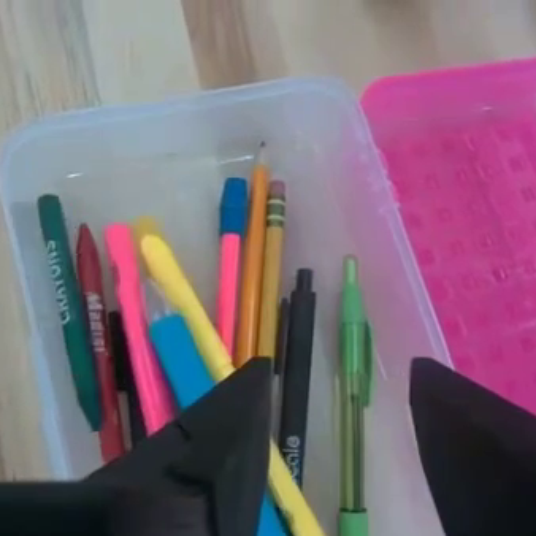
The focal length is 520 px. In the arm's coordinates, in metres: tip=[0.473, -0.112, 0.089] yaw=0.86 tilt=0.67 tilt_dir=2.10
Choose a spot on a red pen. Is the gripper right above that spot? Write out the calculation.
Red pen: at (89, 267)
Where the gripper would land: (258, 401)
Gap right in the image ~ -0.065 m
Gap up in the image ~ 0.045 m
Image right, in the arm's axes = (cos(yaw), sin(yaw)) = (cos(0.86), sin(0.86)) = (0.652, 0.758)
Image up, in the arm's axes = (-sin(yaw), cos(yaw)) = (-0.758, 0.652)
Move = gap right * image right + gap up * image up = -0.065 * (0.652, 0.758) + 0.045 * (-0.758, 0.652) = (-0.076, -0.020) m
New position = tip + move = (0.473, -0.112) + (-0.076, -0.020) = (0.397, -0.132) m
Length of the move = sqrt((-0.076)**2 + (-0.020)**2) = 0.079 m
Lined up (within 0.02 m)? 0.079 >= 0.02, so no
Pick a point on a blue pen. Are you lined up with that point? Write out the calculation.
Blue pen: at (191, 382)
Where the gripper would land: (258, 401)
Gap right in the image ~ -0.028 m
Gap up in the image ~ 0.005 m
Image right, in the arm's axes = (cos(yaw), sin(yaw)) = (cos(0.86), sin(0.86)) = (0.652, 0.758)
Image up, in the arm's axes = (-sin(yaw), cos(yaw)) = (-0.758, 0.652)
Move = gap right * image right + gap up * image up = -0.028 * (0.652, 0.758) + 0.005 * (-0.758, 0.652) = (-0.022, -0.018) m
New position = tip + move = (0.473, -0.112) + (-0.022, -0.018) = (0.451, -0.130) m
Length of the move = sqrt((-0.022)**2 + (-0.018)**2) = 0.028 m
Lined up (within 0.02 m)? 0.028 >= 0.02, so no
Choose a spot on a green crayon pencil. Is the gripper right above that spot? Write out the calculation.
Green crayon pencil: at (49, 206)
Where the gripper would land: (258, 401)
Gap right in the image ~ -0.080 m
Gap up in the image ~ 0.066 m
Image right, in the arm's axes = (cos(yaw), sin(yaw)) = (cos(0.86), sin(0.86)) = (0.652, 0.758)
Image up, in the arm's axes = (-sin(yaw), cos(yaw)) = (-0.758, 0.652)
Move = gap right * image right + gap up * image up = -0.080 * (0.652, 0.758) + 0.066 * (-0.758, 0.652) = (-0.102, -0.018) m
New position = tip + move = (0.473, -0.112) + (-0.102, -0.018) = (0.371, -0.130) m
Length of the move = sqrt((-0.102)**2 + (-0.018)**2) = 0.104 m
Lined up (within 0.02 m)? 0.104 >= 0.02, so no
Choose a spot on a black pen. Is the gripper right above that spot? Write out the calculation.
Black pen: at (303, 298)
Where the gripper would land: (258, 401)
Gap right in the image ~ 0.015 m
Gap up in the image ~ 0.039 m
Image right, in the arm's axes = (cos(yaw), sin(yaw)) = (cos(0.86), sin(0.86)) = (0.652, 0.758)
Image up, in the arm's axes = (-sin(yaw), cos(yaw)) = (-0.758, 0.652)
Move = gap right * image right + gap up * image up = 0.015 * (0.652, 0.758) + 0.039 * (-0.758, 0.652) = (-0.020, 0.037) m
New position = tip + move = (0.473, -0.112) + (-0.020, 0.037) = (0.453, -0.075) m
Length of the move = sqrt((-0.020)**2 + 0.037**2) = 0.042 m
Lined up (within 0.02 m)? 0.042 >= 0.02, so no
